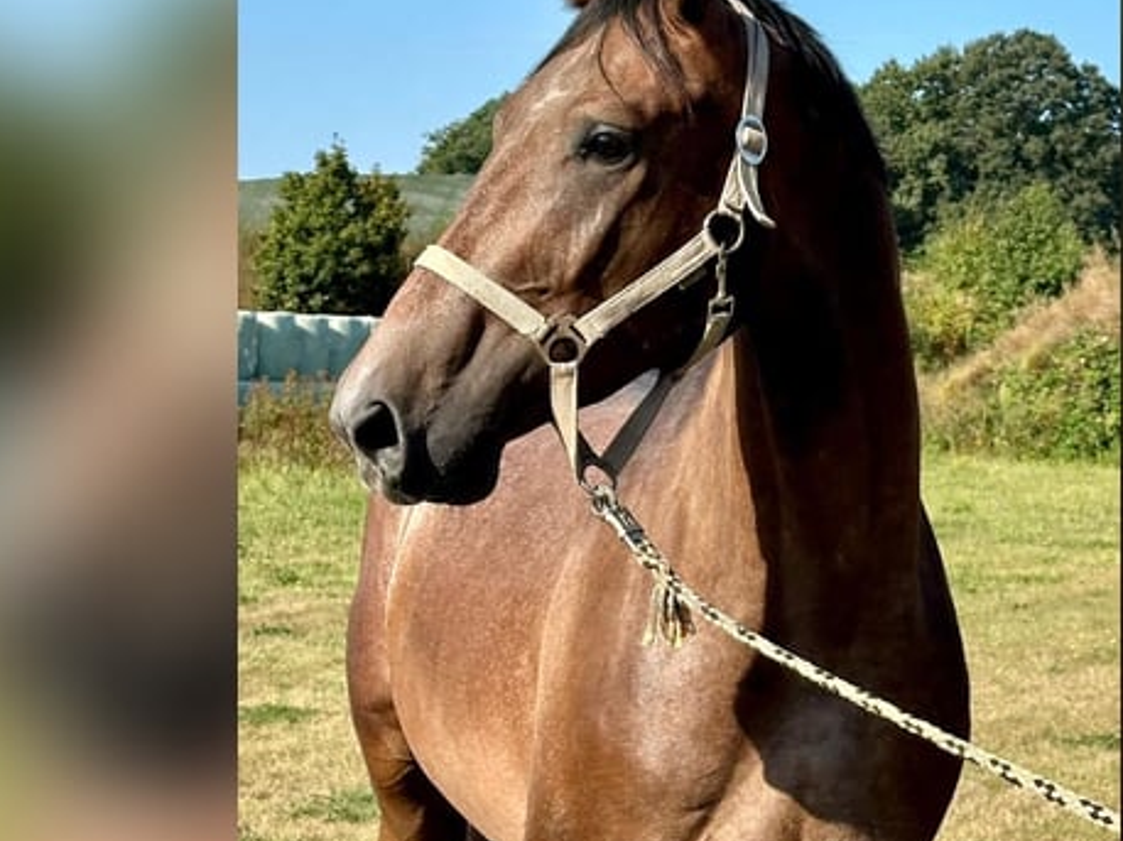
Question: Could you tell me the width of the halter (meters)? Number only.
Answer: 0.30

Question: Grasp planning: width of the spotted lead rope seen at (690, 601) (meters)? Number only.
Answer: 0.02

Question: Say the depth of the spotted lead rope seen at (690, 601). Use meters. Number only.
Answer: 2.35

